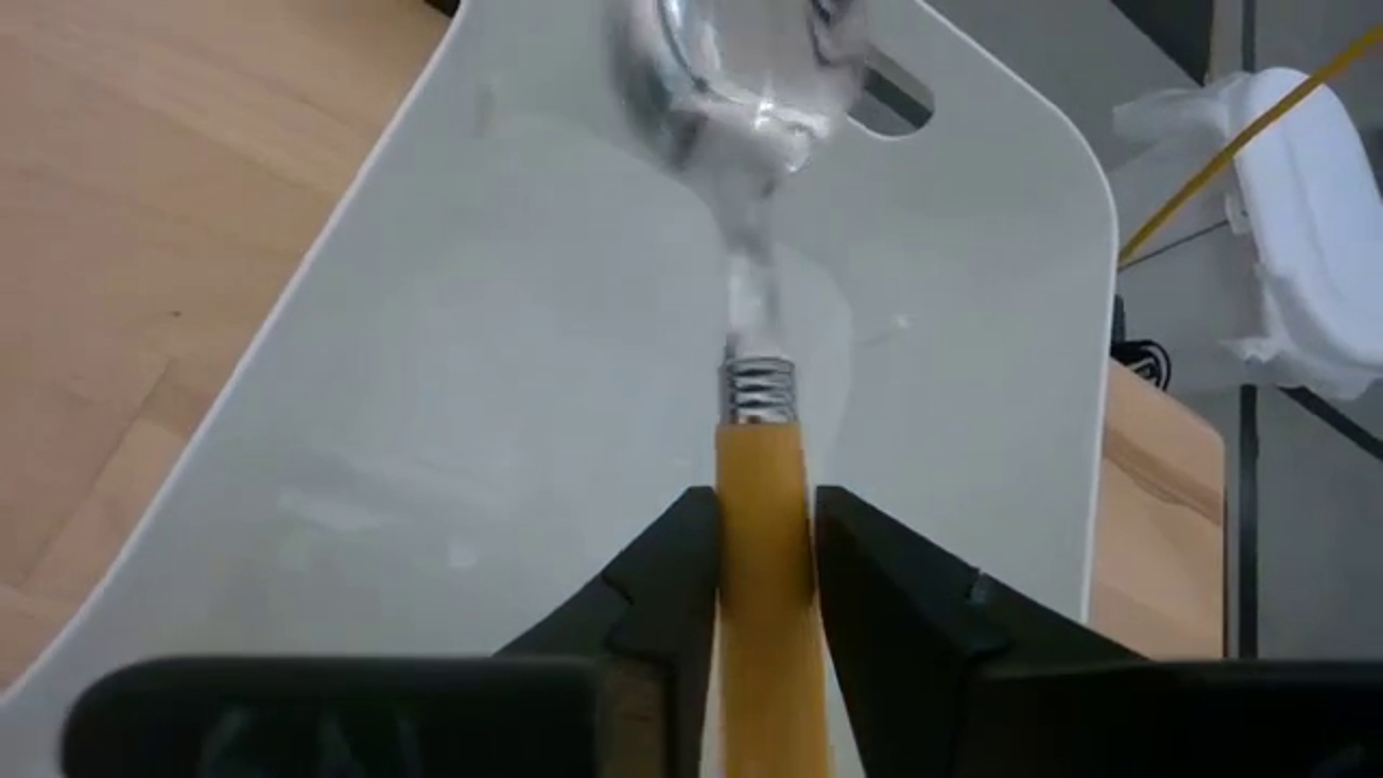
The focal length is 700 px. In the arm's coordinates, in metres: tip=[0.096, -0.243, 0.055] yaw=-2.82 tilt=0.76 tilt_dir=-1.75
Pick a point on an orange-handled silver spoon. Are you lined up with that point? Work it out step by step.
Orange-handled silver spoon: pixel (761, 441)
Spot straight below the gripper: (764, 512)
Offset right in the picture ~ -0.005 m
Offset up in the picture ~ 0.009 m
Picture right, in the arm's axes = (cos(yaw), sin(yaw)) = (cos(-2.82), sin(-2.82)) = (-0.949, -0.316)
Picture up, in the arm's axes = (-sin(yaw), cos(yaw)) = (0.316, -0.949)
Move = offset right * picture right + offset up * picture up = -0.005 * (-0.949, -0.316) + 0.009 * (0.316, -0.949) = (0.008, -0.007) m
Goal = tip + move = (0.096, -0.243) + (0.008, -0.007) = (0.104, -0.250) m
Distance to move = sqrt(0.008**2 + (-0.007)**2) = 0.011 m
Lined up (within 0.02 m)? 0.011 < 0.02, so yes
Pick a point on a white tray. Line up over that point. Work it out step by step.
White tray: pixel (433, 476)
Spot straight below the gripper: (764, 512)
Offset right in the picture ~ -0.044 m
Offset up in the picture ~ 0.013 m
Picture right, in the arm's axes = (cos(yaw), sin(yaw)) = (cos(-2.82), sin(-2.82)) = (-0.949, -0.316)
Picture up, in the arm's axes = (-sin(yaw), cos(yaw)) = (0.316, -0.949)
Move = offset right * picture right + offset up * picture up = -0.044 * (-0.949, -0.316) + 0.013 * (0.316, -0.949) = (0.046, 0.002) m
Goal = tip + move = (0.096, -0.243) + (0.046, 0.002) = (0.142, -0.241) m
Distance to move = sqrt(0.046**2 + 0.002**2) = 0.046 m
Lined up before moving (within 0.02 m)? 0.046 >= 0.02, so no
